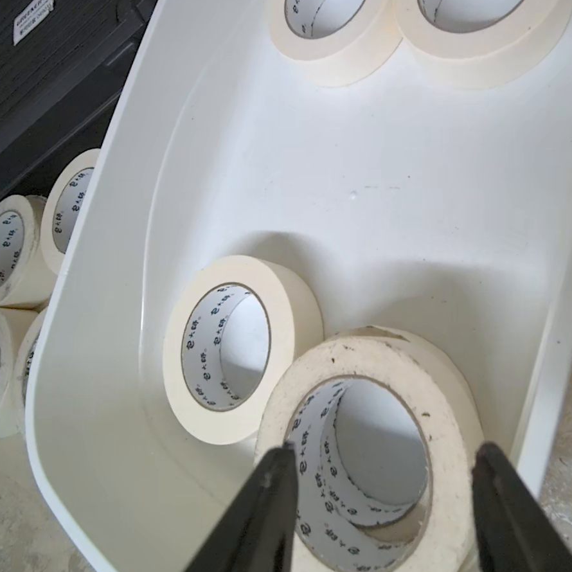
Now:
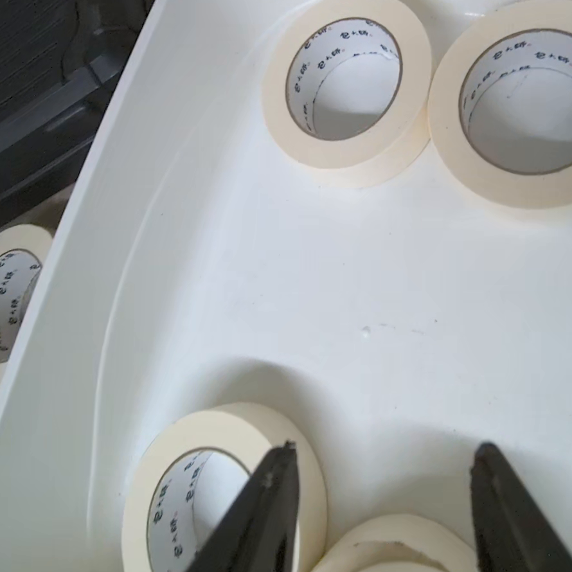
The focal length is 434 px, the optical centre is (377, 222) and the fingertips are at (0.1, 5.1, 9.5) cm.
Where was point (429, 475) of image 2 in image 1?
[404, 298]
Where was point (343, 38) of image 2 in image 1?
out of view
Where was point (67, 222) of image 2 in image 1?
[114, 125]
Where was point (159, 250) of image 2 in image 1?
[190, 151]
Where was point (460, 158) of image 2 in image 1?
[419, 32]
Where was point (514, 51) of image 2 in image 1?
out of view
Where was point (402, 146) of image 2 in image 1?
[375, 34]
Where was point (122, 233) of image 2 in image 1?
[159, 131]
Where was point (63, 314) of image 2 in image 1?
[113, 203]
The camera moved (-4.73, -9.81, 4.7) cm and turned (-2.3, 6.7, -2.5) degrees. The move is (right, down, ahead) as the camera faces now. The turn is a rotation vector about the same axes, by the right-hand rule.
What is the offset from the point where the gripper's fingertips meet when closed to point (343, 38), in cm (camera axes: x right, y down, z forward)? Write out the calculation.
Same point in image 1: out of view, so can't triangulate
Depth ≈ 29.9 cm
Right of the camera ≈ -2.3 cm
Down from the camera ≈ -11.9 cm
From the fingertips = (right, down, depth) - fingertips = (-2.3, -11.9, 29.9) - (0.1, 5.1, 9.5) = (-2.4, -17.0, 20.4) cm
Would the fingertips close on that exact spot? no
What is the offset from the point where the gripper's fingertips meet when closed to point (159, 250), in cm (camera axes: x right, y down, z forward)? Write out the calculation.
Same point in image 1: (190, 151)
Lens distortion: small
Corrected for the turn = (190, 151) rotated by (2.3, -6.7, 2.5) degrees = (128, 118)
Parallax in y = 118 - 250 = -132 px
Pixels from centre = 118 - 222 = -104 px
Depth = (focal length · move down - pixels from centre · move ahead) / parallax = (434 · (-9.81) - (-104) · 4.7) / (-132) = (-4257.54 - (-488.8)) / (-132) = -3768.74 / (-132) = 28.6 cm
Right of the camera = (x - centre x) · depth / focal length = (159 - 377) · 28.6 / 434 = -14.4 cm
Down from the camera = (y - centre y) · depth / focal length = (250 - 222) · 28.6 / 434 = 1.8 cm
From the fingertips = (right, down, depth) - fingertips = (-14.4, 1.8, 28.6) - (0.1, 5.1, 9.5) = (-14.5, -3.3, 19.1) cm
Would the fingertips close on that exact spot? no
